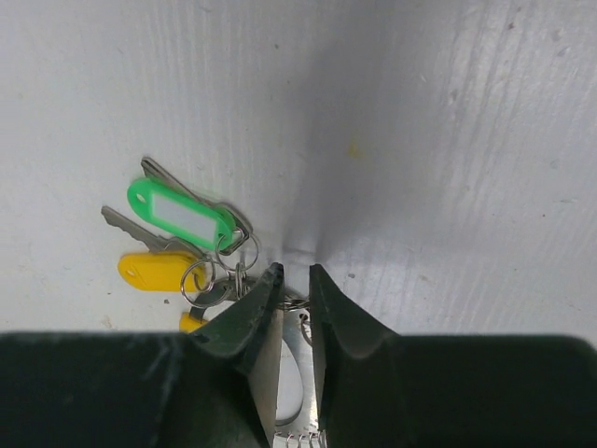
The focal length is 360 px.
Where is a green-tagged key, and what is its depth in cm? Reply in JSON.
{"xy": [173, 212], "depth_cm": 15.5}
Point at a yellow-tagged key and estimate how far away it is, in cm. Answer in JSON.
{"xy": [145, 271], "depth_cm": 17.7}
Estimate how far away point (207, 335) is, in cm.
7.6
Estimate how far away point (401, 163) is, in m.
0.123
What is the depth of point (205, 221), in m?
0.153
